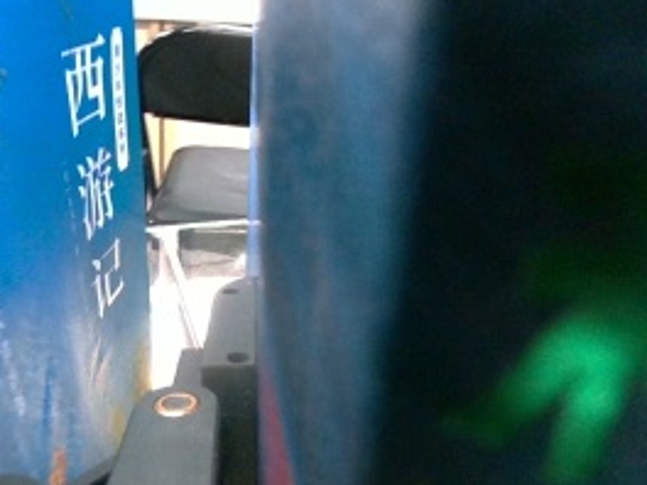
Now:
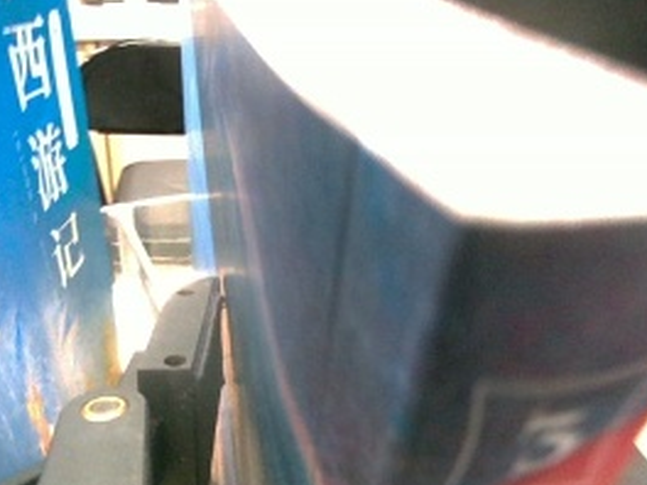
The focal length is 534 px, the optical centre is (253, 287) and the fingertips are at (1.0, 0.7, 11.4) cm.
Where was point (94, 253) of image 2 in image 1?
[134, 276]
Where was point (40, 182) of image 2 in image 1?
[86, 210]
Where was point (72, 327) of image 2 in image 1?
[105, 358]
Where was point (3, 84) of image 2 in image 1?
[56, 111]
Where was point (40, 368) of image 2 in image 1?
[67, 422]
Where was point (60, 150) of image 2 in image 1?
[109, 175]
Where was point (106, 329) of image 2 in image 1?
[140, 352]
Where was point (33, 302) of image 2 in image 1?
[65, 348]
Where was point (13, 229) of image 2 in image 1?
[52, 270]
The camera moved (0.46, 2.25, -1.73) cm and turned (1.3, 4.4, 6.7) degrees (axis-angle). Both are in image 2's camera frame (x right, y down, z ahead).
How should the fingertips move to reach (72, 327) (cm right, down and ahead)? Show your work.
In image 1: (105, 358)
Lens distortion: small
With the camera's turn undone = (105, 358) rotated by (-1.3, -4.4, -6.7) degrees = (70, 392)
Disparity in y = 392 - 327 = 65 px
Pixels from centre = 392 - 287 = 105 px
Depth = (focal length × move down - pixels from centre × move ahead) / disparity = (534 × 2.25 - 105 × (-1.73)) / 65 = (1201.5 - (-181.65)) / 65 = 1383.15 / 65 = 21.3 cm
Right of the camera = (x - centre x) × depth / focal length = (72 - 253) × 21.3 / 534 = -7.2 cm
Down from the camera = (y - centre y) × depth / focal length = (327 - 287) × 21.3 / 534 = 1.6 cm
From the fingertips = (right, down, depth) - fingertips = (-7.2, 1.6, 21.3) - (1.0, 0.7, 11.4) = (-8.2, 0.9, 9.9) cm
Between the fingers? no
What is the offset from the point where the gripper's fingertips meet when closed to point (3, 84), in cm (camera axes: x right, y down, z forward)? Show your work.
In image 1: (56, 111)
Lens distortion: small
With the camera's turn undone = (56, 111) rotated by (-1.3, -4.4, -6.7) degrees = (-10, 146)
Disparity in y = 146 - 84 = 62 px
Pixels from centre = 146 - 287 = -141 px
Depth = (focal length × move down - pixels from centre × move ahead) / disparity = (534 × 2.25 - (-141) × (-1.73)) / 62 = (1201.5 - 243.93) / 62 = 957.57 / 62 = 15.4 cm
Right of the camera = (x - centre x) × depth / focal length = (3 - 253) × 15.4 / 534 = -7.2 cm
Down from the camera = (y - centre y) × depth / focal length = (84 - 287) × 15.4 / 534 = -5.9 cm
From the fingertips = (right, down, depth) - fingertips = (-7.2, -5.9, 15.4) - (1.0, 0.7, 11.4) = (-8.2, -6.6, 4.0) cm
Between the fingers? no
